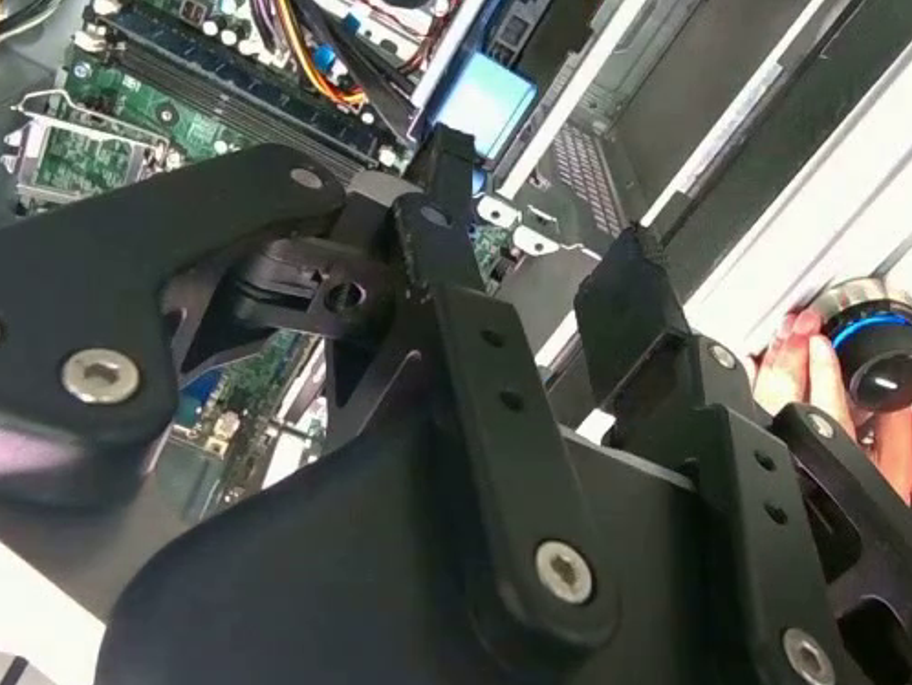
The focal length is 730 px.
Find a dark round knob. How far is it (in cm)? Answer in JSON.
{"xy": [874, 325], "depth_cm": 41.1}
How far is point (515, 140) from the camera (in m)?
0.23
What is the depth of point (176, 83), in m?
0.35
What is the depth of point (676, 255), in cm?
22.2
